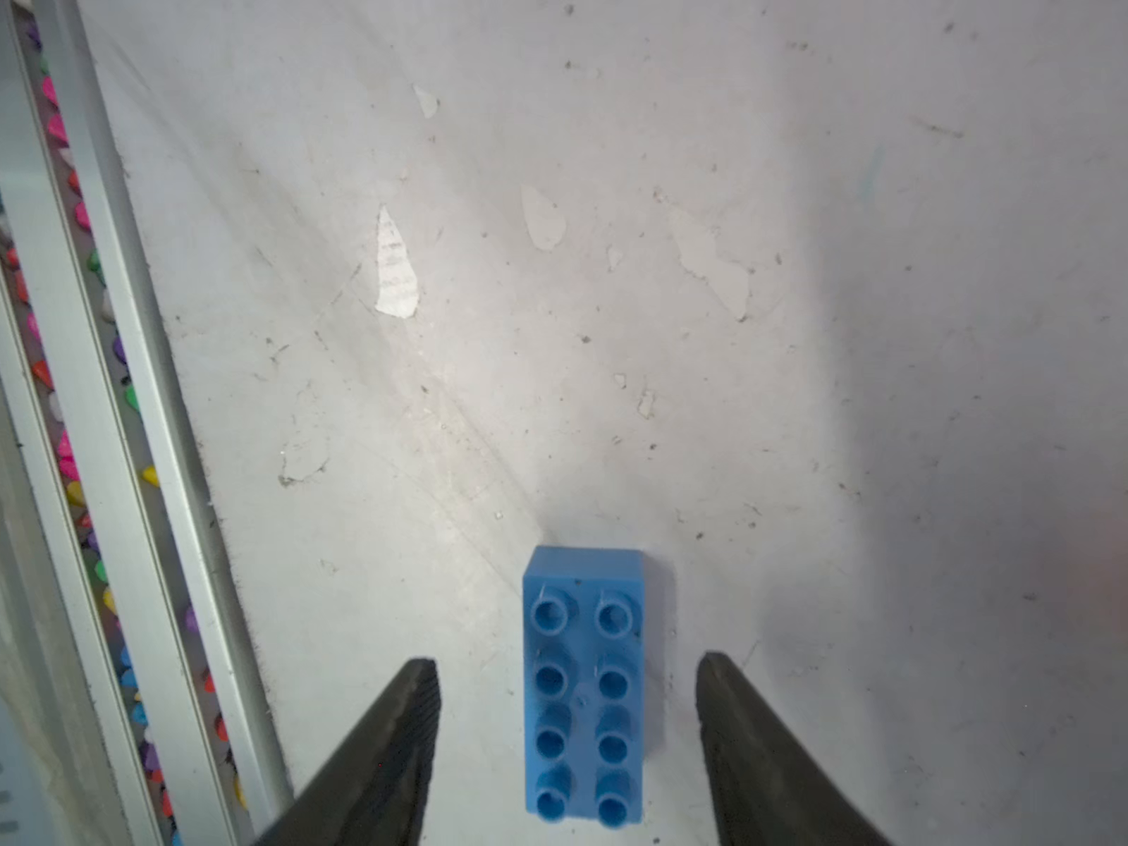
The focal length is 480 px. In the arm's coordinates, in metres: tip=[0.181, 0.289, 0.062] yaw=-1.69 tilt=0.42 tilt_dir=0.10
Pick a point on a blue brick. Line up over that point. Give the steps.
Blue brick: at (581, 586)
Going straight down, the gripper lands at: (576, 616)
Gap right in the image ~ 0.001 m
Gap up in the image ~ 0.007 m
Image right, in the arm's axes = (cos(yaw), sin(yaw)) = (cos(-1.69), sin(-1.69)) = (-0.119, -0.993)
Image up, in the arm's axes = (-sin(yaw), cos(yaw)) = (0.993, -0.119)
Move = gap right * image right + gap up * image up = 0.001 * (-0.119, -0.993) + 0.007 * (0.993, -0.119) = (0.007, -0.002) m
New position = tip + move = (0.181, 0.289) + (0.007, -0.002) = (0.188, 0.287) m
Distance to move = sqrt(0.007**2 + (-0.002)**2) = 0.007 m
Lined up before moving (within 0.02 m)? 0.007 < 0.02, so yes
